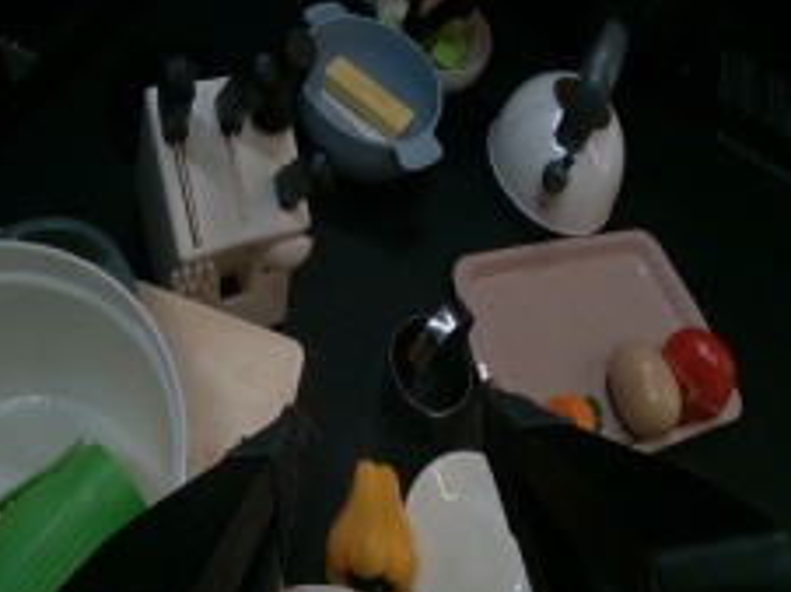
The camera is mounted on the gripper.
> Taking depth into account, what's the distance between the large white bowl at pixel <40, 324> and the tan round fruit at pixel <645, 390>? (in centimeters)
35.3 cm.
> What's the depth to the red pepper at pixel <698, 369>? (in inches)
14.8 in.
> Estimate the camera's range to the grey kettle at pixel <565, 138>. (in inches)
17.3 in.
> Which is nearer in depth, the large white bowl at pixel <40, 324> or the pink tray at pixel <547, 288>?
The large white bowl.
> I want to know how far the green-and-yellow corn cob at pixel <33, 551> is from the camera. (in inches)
6.1 in.
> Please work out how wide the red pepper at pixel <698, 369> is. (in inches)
1.4 in.
